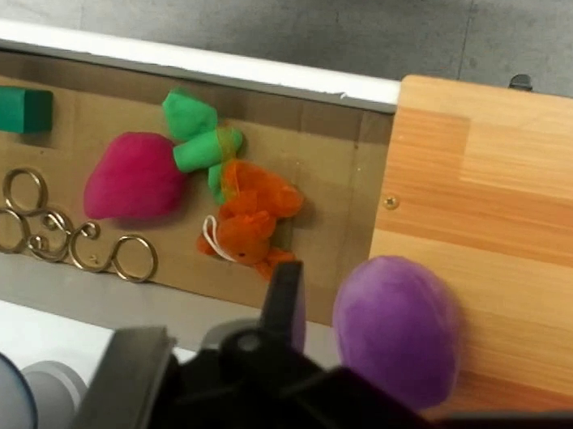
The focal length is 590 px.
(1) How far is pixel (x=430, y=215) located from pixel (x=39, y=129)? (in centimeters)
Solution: Around 30.2 centimeters, point to point.
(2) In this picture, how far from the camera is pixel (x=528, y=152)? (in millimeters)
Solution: 271 millimeters or so.
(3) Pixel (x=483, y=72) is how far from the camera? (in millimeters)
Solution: Close to 832 millimeters.
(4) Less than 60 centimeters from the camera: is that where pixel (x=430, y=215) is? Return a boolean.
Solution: true
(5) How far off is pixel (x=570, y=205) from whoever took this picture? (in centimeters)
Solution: About 26.6 centimeters.
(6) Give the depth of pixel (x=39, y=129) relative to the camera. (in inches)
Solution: Roughly 17.8 inches from the viewpoint.
